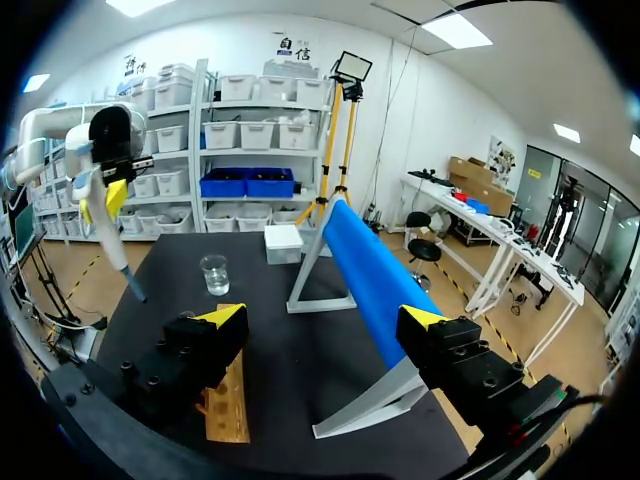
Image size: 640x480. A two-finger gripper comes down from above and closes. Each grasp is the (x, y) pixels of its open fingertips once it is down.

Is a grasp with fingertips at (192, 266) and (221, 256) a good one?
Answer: No

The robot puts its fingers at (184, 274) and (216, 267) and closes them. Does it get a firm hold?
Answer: No

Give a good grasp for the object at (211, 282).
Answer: [[198, 275], [231, 268]]

